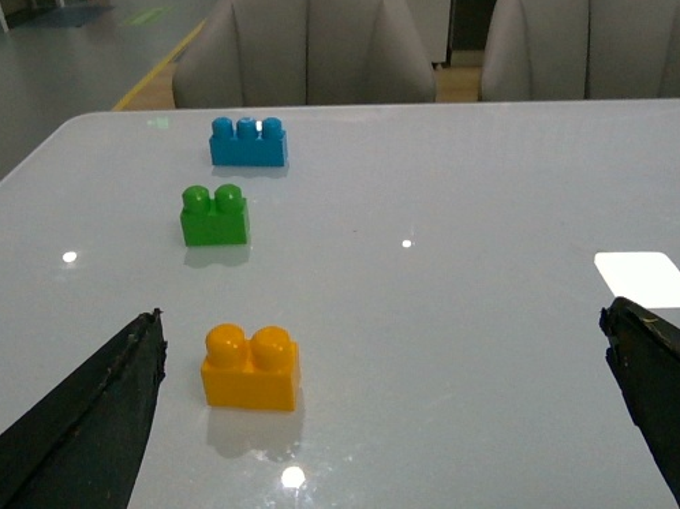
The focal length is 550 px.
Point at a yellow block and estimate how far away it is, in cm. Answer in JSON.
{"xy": [250, 367], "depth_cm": 36.9}
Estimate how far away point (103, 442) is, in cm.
7.7
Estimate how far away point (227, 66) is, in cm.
102.6
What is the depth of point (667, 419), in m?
0.084
